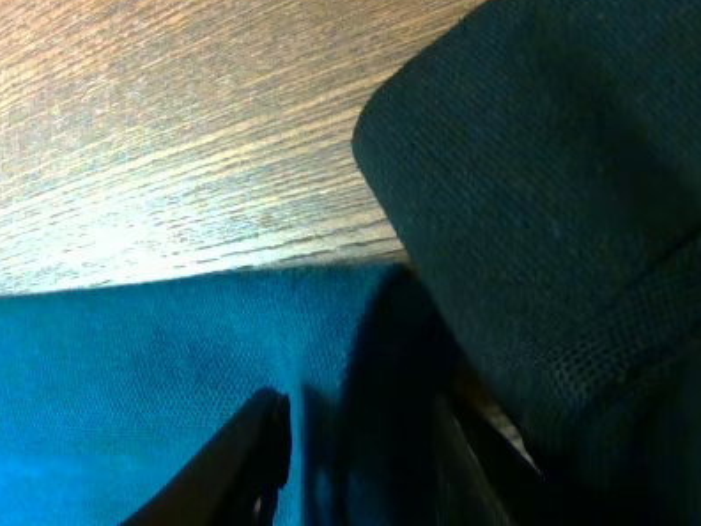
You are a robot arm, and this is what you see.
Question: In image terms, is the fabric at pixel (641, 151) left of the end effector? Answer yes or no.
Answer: No

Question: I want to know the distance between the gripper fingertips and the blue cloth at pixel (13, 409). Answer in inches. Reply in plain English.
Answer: From the fingertips, the distance to the blue cloth at pixel (13, 409) comes to 4.6 in.

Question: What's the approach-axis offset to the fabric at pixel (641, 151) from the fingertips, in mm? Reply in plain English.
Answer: The along-axis distance from the fingertips to the fabric at pixel (641, 151) works out to 13 mm.

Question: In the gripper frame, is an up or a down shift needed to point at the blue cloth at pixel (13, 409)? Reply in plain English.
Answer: In the tool frame, pointing straight at the blue cloth at pixel (13, 409) requires the gripper to move down.

